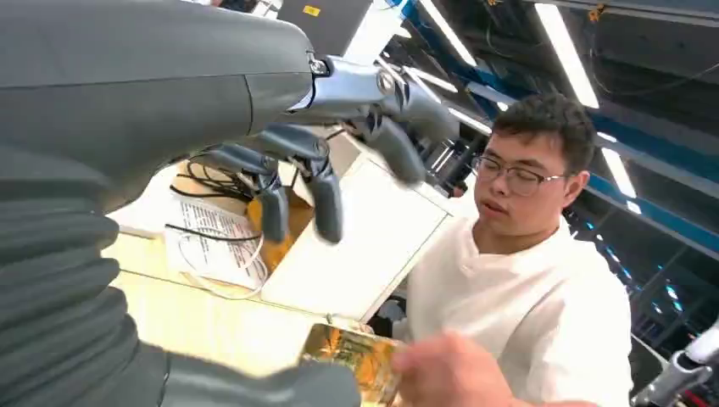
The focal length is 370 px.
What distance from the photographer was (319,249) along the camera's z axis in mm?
492

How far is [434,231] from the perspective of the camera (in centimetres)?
53.8

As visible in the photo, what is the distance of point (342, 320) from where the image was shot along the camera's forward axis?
0.572 metres
